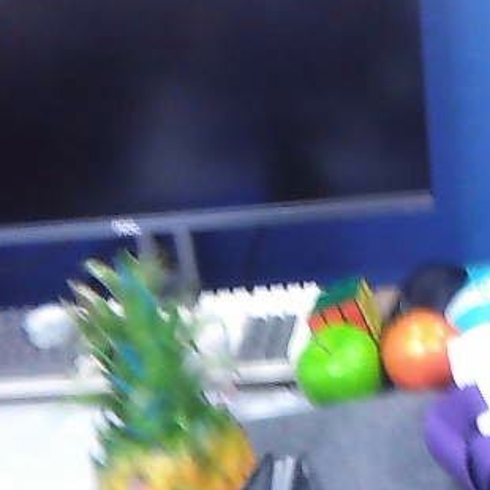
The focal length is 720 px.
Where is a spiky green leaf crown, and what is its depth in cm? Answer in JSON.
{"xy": [139, 337], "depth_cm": 41.3}
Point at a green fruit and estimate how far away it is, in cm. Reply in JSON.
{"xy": [339, 369], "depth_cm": 65.3}
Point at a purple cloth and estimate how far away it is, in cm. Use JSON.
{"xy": [476, 457], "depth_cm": 48.6}
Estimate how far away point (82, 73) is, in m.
0.690
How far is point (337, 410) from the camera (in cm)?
63.2
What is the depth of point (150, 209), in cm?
73.2
